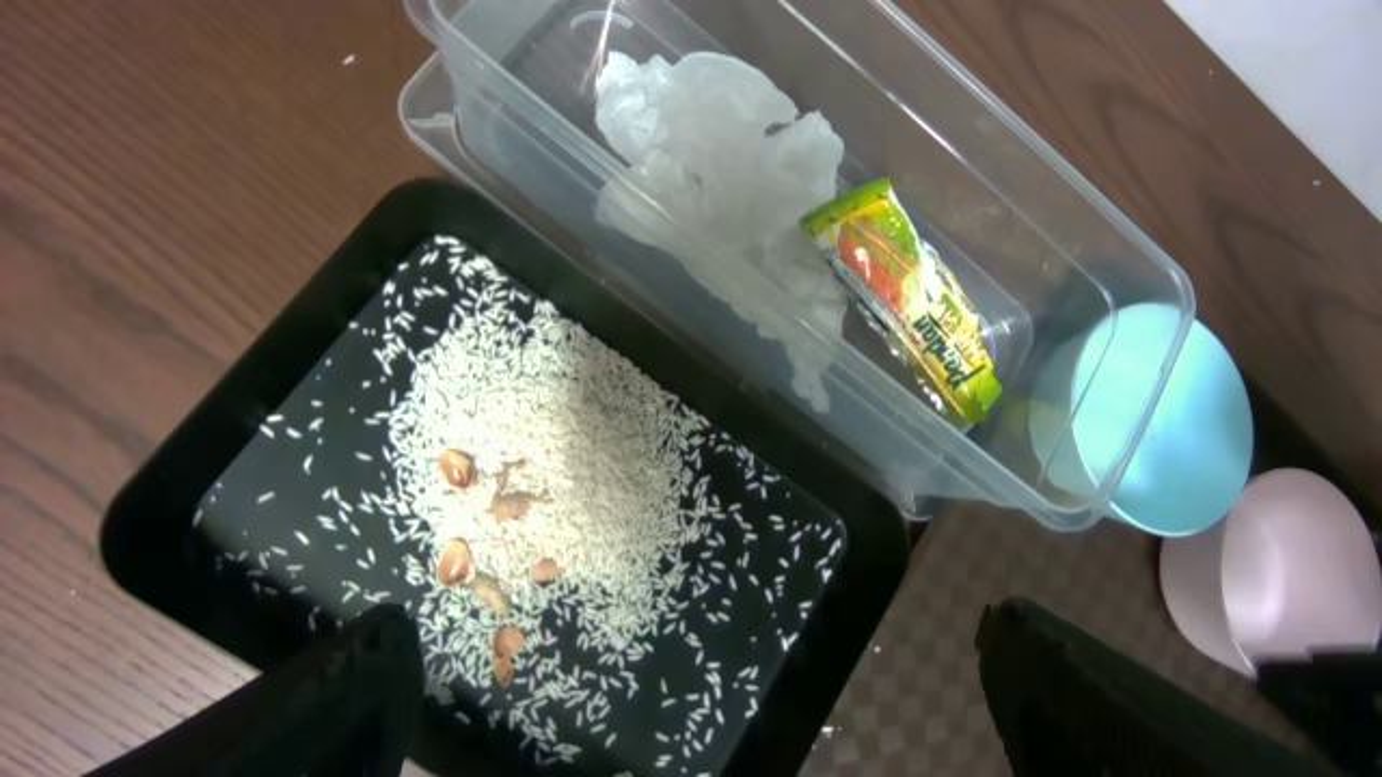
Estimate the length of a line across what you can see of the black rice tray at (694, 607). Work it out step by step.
Real span: about 28.5 cm
Edges: (246, 356), (815, 732)
Apparent span = sqrt((815 - 246)^2 + (732 - 356)^2) = 682 px
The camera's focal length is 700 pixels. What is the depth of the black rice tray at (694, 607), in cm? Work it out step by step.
Depth = focal length * real span / apparent span = 700 * 28.5 / 682 = 29.3 cm
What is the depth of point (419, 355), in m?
0.305
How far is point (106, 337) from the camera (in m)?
0.276
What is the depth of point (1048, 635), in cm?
7.8
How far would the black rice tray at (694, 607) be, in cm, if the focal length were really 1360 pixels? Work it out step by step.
Depth = focal length * real span / apparent span = 1360 * 28.5 / 682 = 56.8 cm
